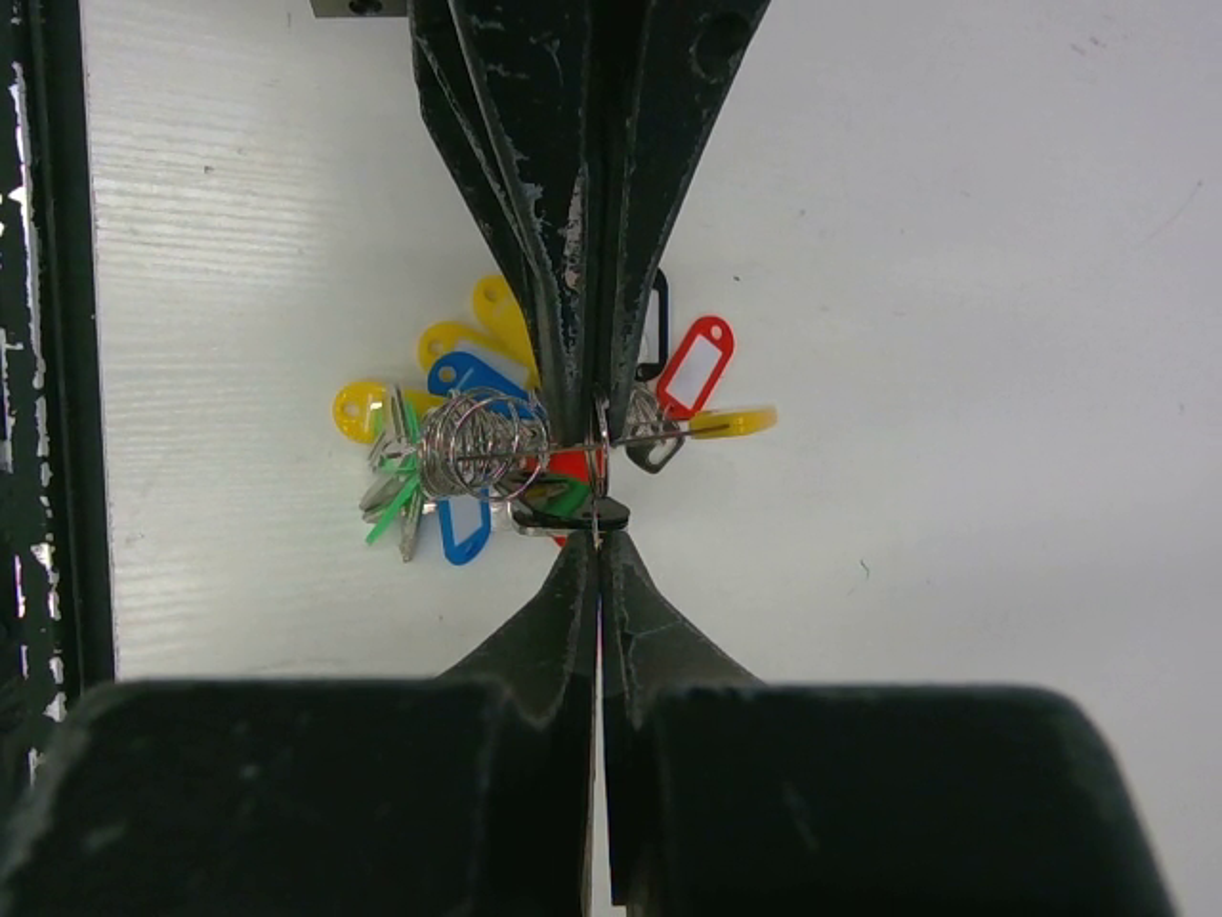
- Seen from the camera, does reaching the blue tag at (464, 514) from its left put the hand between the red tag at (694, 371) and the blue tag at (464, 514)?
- No.
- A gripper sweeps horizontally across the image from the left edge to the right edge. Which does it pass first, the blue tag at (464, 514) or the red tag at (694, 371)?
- The blue tag.
